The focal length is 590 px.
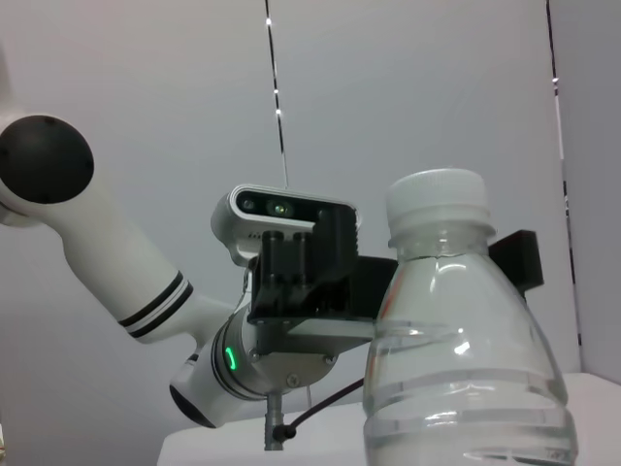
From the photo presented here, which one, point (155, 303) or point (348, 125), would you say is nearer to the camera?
point (155, 303)

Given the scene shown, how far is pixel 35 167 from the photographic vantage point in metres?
0.40

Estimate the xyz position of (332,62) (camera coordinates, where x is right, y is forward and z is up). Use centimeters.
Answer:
(2.1, 81.1, 23.7)

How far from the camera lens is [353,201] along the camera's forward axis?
2.704 feet

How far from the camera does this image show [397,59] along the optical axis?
0.82m

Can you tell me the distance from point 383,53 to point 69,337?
1.865 feet

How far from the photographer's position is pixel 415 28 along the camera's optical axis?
82.1cm

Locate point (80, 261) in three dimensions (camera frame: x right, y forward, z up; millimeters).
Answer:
(-173, 431, -19)

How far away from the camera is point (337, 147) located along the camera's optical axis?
0.82m

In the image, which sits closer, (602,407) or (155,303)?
(155,303)

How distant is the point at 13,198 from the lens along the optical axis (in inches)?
15.67

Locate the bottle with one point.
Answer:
(464, 369)

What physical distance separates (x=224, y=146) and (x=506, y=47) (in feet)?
1.38

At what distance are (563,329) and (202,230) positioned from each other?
0.54 metres

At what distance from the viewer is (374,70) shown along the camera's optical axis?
2.683 ft

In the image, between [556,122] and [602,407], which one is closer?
[602,407]

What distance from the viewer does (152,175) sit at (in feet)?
2.60

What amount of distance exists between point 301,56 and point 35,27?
1.130 ft
